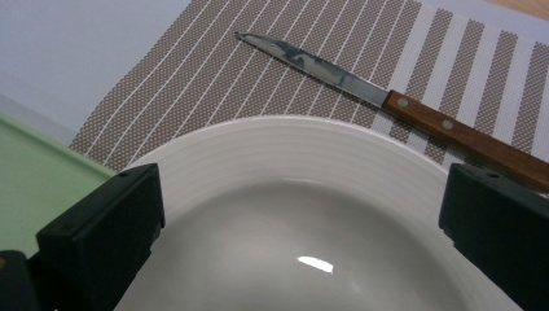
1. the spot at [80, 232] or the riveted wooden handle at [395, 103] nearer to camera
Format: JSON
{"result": "spot at [80, 232]"}
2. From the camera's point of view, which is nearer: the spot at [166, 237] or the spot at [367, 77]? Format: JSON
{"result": "spot at [166, 237]"}
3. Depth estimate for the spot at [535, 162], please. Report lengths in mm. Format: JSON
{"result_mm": 149}
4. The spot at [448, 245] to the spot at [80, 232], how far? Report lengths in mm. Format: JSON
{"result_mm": 129}
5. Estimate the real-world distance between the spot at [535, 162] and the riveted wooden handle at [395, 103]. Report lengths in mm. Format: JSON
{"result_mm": 78}
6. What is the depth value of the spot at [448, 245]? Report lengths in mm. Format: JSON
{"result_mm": 117}
